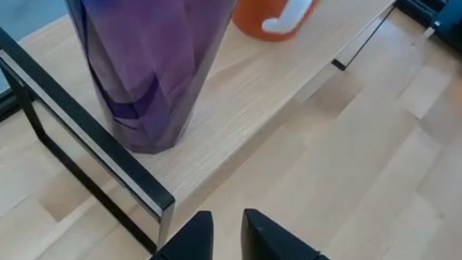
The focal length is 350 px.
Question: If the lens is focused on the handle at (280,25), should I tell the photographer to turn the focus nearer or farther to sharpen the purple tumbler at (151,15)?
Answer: nearer

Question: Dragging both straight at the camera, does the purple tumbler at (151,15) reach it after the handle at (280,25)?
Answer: no

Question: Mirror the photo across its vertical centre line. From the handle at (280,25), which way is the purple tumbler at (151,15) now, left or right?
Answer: right

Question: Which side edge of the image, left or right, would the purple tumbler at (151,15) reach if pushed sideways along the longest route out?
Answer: right

